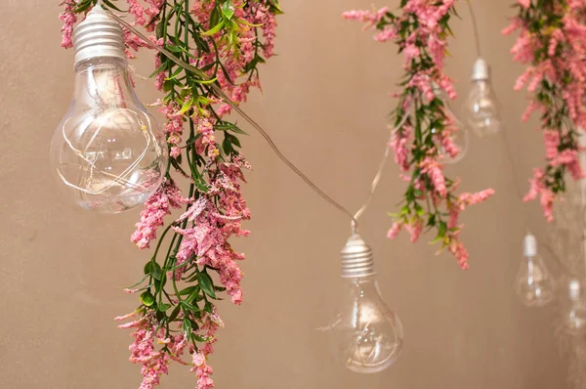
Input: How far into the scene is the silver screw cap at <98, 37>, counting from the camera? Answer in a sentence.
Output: The camera is 53.6 centimetres from the silver screw cap at <98, 37>.
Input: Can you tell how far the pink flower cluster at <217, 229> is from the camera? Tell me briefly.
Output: Depth: 57.7 centimetres.
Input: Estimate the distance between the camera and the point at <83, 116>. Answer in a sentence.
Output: I'd estimate 52.5 centimetres.
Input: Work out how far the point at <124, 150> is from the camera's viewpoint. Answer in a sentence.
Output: It's roughly 52.1 centimetres from the lens.
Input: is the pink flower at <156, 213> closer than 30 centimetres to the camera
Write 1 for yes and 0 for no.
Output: 0
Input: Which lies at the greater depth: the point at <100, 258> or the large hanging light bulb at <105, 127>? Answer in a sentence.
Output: The point at <100, 258> lies farther out.
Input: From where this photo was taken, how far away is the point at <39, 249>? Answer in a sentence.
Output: That's 77.8 centimetres.
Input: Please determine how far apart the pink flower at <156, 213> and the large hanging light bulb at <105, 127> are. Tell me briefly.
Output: Close to 7.5 centimetres.
